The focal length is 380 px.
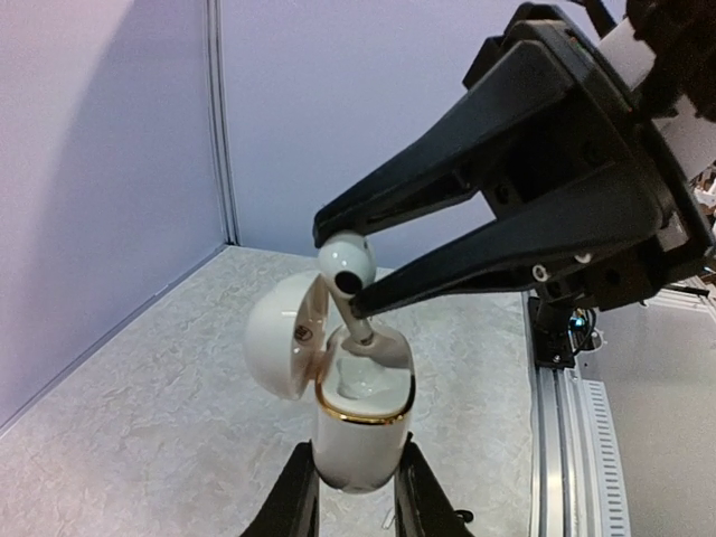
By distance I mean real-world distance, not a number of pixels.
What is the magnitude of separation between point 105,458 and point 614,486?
64.1 centimetres

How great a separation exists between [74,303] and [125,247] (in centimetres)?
15.6

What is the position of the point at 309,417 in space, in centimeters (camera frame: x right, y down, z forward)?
(-5.9, 20.1, 46.7)

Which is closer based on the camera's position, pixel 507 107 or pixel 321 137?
pixel 507 107

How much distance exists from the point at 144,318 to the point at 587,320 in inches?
33.04

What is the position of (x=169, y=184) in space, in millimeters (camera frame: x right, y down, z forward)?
(-402, -173, 748)

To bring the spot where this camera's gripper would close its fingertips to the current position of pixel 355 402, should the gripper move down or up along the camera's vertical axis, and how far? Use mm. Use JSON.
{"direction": "up", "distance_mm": 24}

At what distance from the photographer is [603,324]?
0.62m

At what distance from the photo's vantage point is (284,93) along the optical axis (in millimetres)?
785

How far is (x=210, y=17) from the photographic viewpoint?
726mm

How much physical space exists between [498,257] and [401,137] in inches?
28.61

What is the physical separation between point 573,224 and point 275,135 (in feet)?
2.78

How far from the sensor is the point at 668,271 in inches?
3.47

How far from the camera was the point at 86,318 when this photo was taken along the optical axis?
1.873ft

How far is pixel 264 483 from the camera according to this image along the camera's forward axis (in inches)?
14.80

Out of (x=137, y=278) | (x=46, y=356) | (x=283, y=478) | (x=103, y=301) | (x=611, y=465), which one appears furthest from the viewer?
(x=137, y=278)

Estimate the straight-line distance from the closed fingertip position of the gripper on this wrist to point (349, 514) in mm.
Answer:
330

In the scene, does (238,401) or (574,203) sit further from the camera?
(238,401)

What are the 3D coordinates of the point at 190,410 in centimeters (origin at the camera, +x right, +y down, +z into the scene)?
(-22.7, 20.3, 46.8)

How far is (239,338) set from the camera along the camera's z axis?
24.04 inches

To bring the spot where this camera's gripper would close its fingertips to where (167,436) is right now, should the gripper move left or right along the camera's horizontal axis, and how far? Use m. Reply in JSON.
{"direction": "left", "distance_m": 0.246}

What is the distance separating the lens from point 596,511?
0.31 m

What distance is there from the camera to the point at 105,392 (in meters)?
0.48

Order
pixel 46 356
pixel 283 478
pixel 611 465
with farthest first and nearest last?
pixel 46 356 > pixel 611 465 > pixel 283 478

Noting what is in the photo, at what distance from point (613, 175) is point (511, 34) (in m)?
0.06

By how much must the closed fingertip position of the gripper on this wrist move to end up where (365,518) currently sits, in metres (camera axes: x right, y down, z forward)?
(0.011, 0.216, 0.248)

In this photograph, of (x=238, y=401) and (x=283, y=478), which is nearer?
(x=283, y=478)
